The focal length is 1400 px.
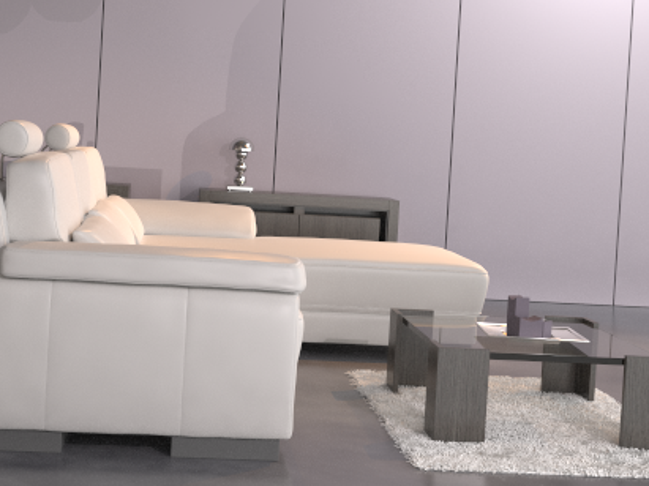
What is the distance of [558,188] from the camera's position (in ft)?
26.3

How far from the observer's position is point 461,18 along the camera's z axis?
7.89 meters

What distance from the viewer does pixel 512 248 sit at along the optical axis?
802cm

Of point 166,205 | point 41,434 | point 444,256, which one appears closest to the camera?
point 41,434

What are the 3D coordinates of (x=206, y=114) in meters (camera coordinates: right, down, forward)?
(-0.66, -0.72, 7.78)

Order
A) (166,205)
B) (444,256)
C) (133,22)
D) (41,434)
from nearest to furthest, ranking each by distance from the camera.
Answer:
(41,434) → (444,256) → (166,205) → (133,22)

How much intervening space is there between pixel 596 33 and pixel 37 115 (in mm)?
3193

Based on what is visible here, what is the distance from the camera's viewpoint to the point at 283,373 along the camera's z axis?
3655mm

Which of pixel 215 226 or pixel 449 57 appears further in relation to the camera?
pixel 449 57

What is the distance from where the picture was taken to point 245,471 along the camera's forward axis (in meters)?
3.58

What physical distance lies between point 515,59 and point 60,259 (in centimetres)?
482

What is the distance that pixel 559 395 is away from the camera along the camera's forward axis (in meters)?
4.89

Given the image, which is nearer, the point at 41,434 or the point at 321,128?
the point at 41,434

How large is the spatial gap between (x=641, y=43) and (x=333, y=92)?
1.80 meters

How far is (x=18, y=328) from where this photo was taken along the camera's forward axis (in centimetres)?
357

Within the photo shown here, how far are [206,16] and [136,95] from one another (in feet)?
1.92

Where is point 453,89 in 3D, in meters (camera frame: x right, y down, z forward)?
(0.73, -0.87, 7.91)

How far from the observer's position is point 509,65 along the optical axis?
26.0ft

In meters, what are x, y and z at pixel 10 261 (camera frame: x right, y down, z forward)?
(-0.80, 0.05, 3.57)

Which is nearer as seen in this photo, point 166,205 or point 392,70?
point 166,205

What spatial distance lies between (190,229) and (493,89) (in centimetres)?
259

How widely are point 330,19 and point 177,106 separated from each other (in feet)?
3.24

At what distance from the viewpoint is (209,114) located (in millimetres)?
7784
